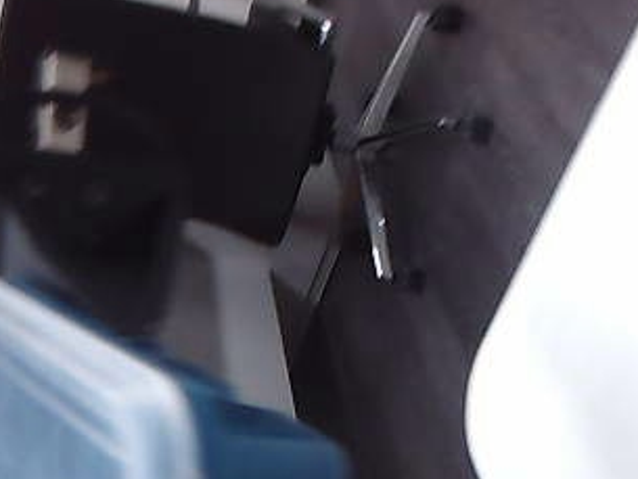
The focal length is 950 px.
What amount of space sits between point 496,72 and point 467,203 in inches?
11.43

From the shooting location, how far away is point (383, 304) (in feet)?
7.954

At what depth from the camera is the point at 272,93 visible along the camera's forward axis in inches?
80.09

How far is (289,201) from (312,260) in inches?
30.41

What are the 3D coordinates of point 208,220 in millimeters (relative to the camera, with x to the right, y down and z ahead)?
(-239, -40, 2064)

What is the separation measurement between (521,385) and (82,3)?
1609mm

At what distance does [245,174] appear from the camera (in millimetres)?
2057

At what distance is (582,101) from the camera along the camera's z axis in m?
1.732

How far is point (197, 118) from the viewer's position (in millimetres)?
2000

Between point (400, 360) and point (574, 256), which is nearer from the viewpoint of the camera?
point (574, 256)

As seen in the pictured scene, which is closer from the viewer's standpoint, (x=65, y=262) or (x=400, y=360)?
(x=65, y=262)

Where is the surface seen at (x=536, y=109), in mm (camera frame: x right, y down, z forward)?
(428, -254, 1884)

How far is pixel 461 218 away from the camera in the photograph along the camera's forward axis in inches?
82.63

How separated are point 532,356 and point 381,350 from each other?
1.927m

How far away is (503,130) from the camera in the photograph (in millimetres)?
1992

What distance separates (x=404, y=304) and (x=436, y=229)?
0.211 meters

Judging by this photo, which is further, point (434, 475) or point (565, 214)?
point (434, 475)

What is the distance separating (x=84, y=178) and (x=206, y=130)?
1795mm

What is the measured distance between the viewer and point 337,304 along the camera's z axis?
2.752m

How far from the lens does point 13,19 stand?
6.107 feet

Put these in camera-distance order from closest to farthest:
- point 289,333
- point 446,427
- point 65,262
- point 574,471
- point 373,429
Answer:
point 65,262 < point 574,471 < point 446,427 < point 373,429 < point 289,333

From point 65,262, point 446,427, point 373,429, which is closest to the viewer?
point 65,262

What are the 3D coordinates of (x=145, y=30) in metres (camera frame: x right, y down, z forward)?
(-0.344, -0.414, 1.930)
